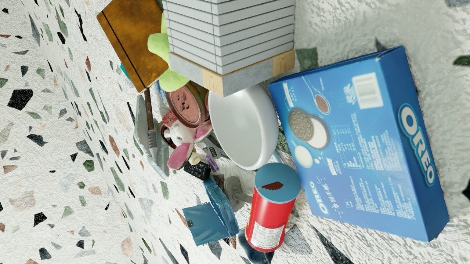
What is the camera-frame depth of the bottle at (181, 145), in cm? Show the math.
Edge pixels: (173, 115), (173, 169)
Physical size parallel to the image plane ~ 15.5 cm
Size in the image = 169 - 115 = 54 px
Focal length ~ 340 px
Depth = focal length * physical size / size in the image = 340 * 15.5 / 54 = 97.6 cm
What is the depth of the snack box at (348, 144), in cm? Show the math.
Edge pixels: (369, 53), (420, 241)
Physical size parallel to the image plane ~ 27.4 cm
Size in the image = sqrt((420 - 369)**2 + (241 - 53)**2) = 195 px
Depth = focal length * physical size / size in the image = 340 * 27.4 / 195 = 47.8 cm
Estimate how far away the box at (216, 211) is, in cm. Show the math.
Edge pixels: (209, 176), (233, 236)
Physical size parallel to the image plane ~ 16.3 cm
Size in the image = sqrt((233 - 209)**2 + (236 - 176)**2) = 65 px
Depth = focal length * physical size / size in the image = 340 * 16.3 / 65 = 85.3 cm
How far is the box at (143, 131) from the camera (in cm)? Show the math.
Edge pixels: (136, 100), (169, 174)
Physical size parallel to the image plane ~ 23.2 cm
Size in the image = sqrt((169 - 136)**2 + (174 - 100)**2) = 81 px
Depth = focal length * physical size / size in the image = 340 * 23.2 / 81 = 97.4 cm
